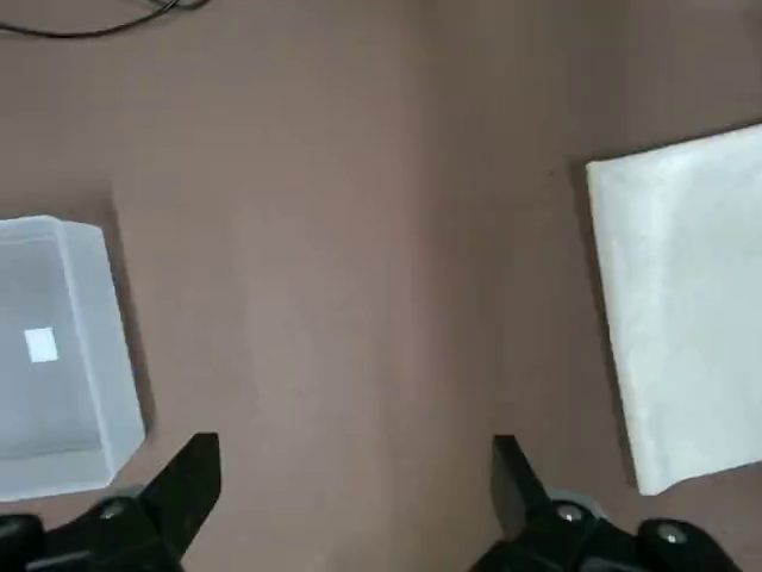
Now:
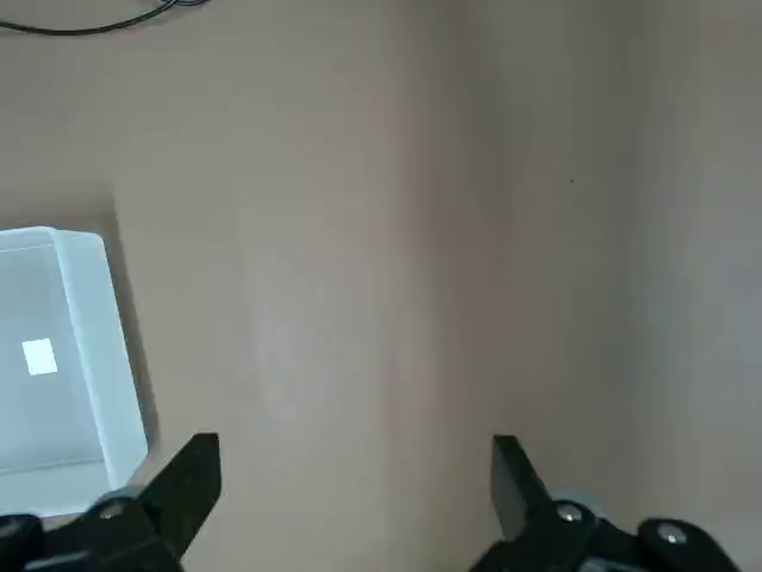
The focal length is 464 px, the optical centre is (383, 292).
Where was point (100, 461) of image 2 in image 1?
[98, 447]
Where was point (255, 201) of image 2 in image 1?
[249, 195]
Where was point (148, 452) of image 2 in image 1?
[145, 437]
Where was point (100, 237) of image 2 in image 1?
[100, 229]
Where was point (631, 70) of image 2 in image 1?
[609, 69]
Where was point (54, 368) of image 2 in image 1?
[55, 356]
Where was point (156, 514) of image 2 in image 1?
on the gripper
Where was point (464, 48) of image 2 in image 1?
[449, 48]
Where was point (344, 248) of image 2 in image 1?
[335, 240]
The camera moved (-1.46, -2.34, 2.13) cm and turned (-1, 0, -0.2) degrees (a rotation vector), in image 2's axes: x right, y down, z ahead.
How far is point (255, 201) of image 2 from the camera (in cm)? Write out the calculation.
Match in image 1: (249, 195)
Lens distortion: small
Corrected for the turn = (249, 195) rotated by (1, 0, 0.2) degrees = (249, 186)
Disparity in y = 186 - 201 = -15 px
Pixels from centre = 186 - 292 = -106 px
Depth = (focal length × move down - pixels from centre × move ahead) / disparity = (464 × (-2.34) - (-106) × 2.13) / (-15) = (-1085.76 - (-225.78)) / (-15) = -859.98 / (-15) = 57.3 cm
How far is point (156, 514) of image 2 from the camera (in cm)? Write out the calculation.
Match in image 1: it moves with the camera, so can't triangulate
Depth by eye ≈ 10.6 cm
